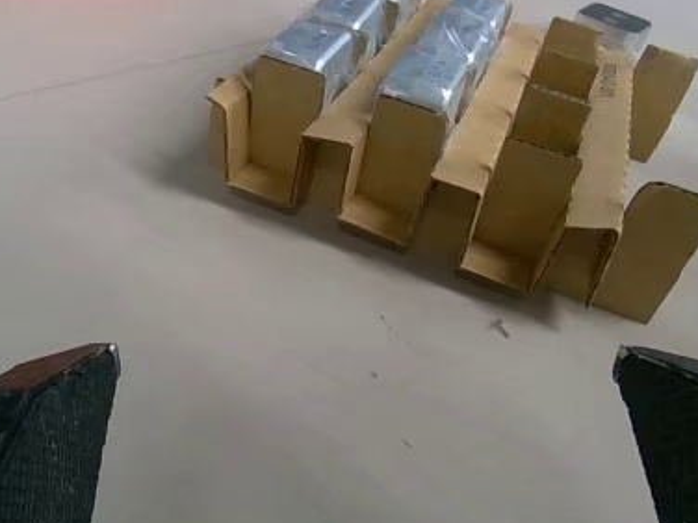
[request] How far back from the lens is the point at x=129, y=305 (mm)? Leave out the unit.
[reply] 207
[request] does the point at x=563, y=362 exceed 400mm in distance from the camera
[reply] nope
[request] Is the point at x=77, y=388 more remote from the camera than the point at x=453, y=182?
[reply] nope
[request] Please report the distance between the lens and the point at x=223, y=158. Give it in mm. Leave out the unit.
[reply] 261
[request] What's the camera depth reading for the point at x=184, y=295 (mm)? Leave out the unit.
[reply] 215
[request] What's the distance to the point at x=303, y=520 from the camera position (mm)? Leave out the unit.
[reply] 159
